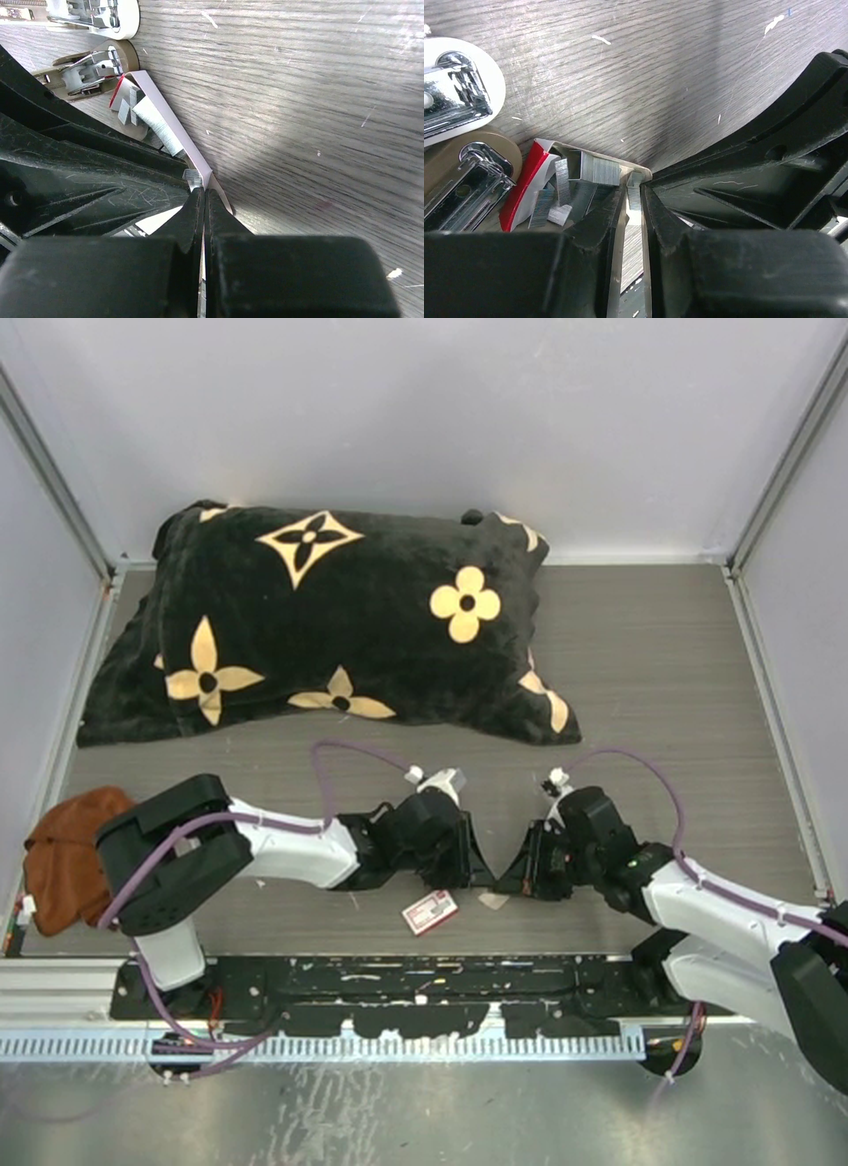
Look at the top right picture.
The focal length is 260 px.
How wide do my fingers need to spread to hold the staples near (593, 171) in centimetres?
~1.2 cm.
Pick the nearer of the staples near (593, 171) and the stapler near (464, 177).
The stapler.
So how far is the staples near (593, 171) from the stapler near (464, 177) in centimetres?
~5.4 cm.
